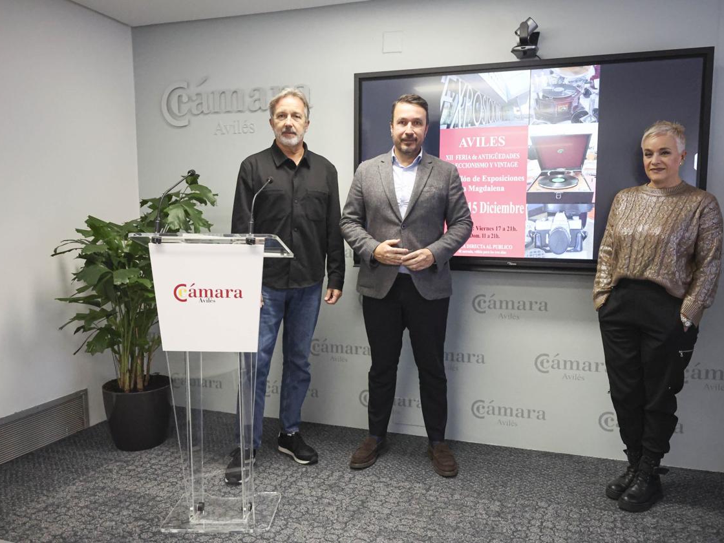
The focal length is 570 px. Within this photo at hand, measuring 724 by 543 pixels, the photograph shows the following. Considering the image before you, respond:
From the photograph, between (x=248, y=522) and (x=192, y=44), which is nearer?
(x=248, y=522)

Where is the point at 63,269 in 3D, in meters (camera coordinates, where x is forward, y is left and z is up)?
(3.21, 1.67, 0.01)

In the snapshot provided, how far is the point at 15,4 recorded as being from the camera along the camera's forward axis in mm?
2901

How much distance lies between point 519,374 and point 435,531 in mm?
1084

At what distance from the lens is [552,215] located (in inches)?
112

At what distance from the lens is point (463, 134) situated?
9.64 ft

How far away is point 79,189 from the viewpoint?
130 inches

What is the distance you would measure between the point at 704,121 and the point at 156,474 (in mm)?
3031

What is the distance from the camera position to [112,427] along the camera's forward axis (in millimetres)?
3047

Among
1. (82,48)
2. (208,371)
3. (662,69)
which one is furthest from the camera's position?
(82,48)

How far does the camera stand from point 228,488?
7.24ft

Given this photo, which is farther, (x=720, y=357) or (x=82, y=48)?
(x=82, y=48)

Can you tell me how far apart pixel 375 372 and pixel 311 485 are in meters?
0.60

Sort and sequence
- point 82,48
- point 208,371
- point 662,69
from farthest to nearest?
point 82,48 → point 662,69 → point 208,371

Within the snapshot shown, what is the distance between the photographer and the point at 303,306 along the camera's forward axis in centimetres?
282

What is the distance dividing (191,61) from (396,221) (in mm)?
1796

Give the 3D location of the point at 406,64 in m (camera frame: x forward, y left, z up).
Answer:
(3.08, -0.24, 1.12)

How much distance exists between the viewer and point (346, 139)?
3.22 metres

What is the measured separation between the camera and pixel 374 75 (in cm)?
305

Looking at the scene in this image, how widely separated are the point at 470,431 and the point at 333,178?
157 cm

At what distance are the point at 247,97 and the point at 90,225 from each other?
117 cm

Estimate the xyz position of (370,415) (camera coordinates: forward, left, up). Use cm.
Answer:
(290, -4, -73)

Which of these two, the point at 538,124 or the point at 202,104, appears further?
the point at 202,104
